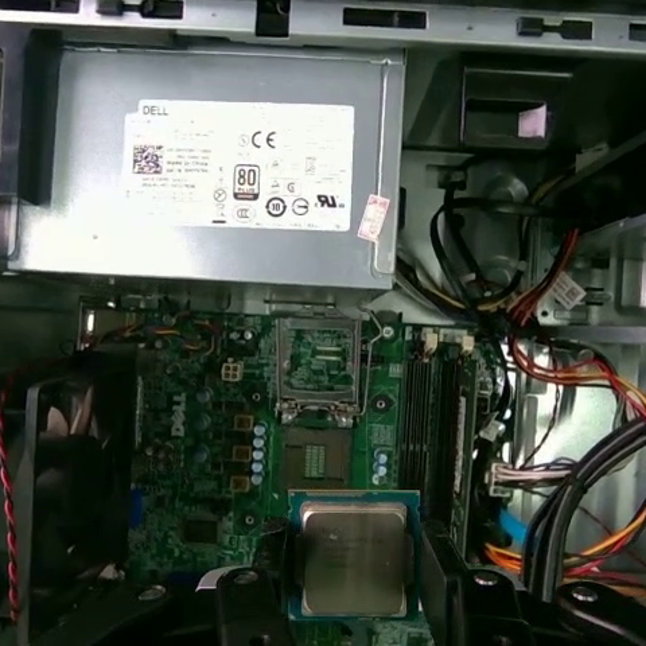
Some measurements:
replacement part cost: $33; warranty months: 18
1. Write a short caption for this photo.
A robotic gripper holds a processor over the green motherboard of an open Dell computer.
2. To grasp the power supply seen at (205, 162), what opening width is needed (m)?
0.078 m
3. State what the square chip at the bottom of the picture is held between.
The chip is held between the two black jaws of a gripper.
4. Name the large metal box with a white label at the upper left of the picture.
A Dell power supply
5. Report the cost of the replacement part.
$33
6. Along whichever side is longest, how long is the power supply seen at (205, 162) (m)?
0.117 m
